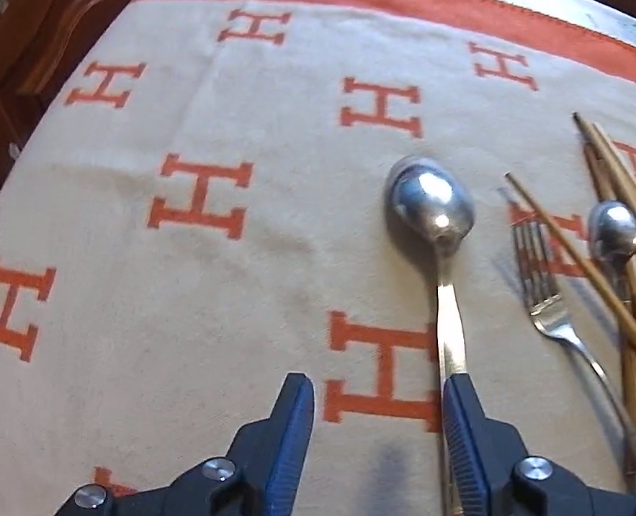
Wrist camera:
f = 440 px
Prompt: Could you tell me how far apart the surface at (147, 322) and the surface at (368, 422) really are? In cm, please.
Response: approximately 9.5 centimetres

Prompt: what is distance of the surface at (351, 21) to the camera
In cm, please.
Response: approximately 28.0 centimetres

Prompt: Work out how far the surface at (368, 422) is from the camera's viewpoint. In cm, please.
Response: approximately 15.4 centimetres

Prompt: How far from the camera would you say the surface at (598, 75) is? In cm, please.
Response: approximately 28.0 centimetres

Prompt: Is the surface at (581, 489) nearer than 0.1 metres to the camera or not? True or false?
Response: true

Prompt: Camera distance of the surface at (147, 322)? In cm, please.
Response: approximately 17.0 centimetres

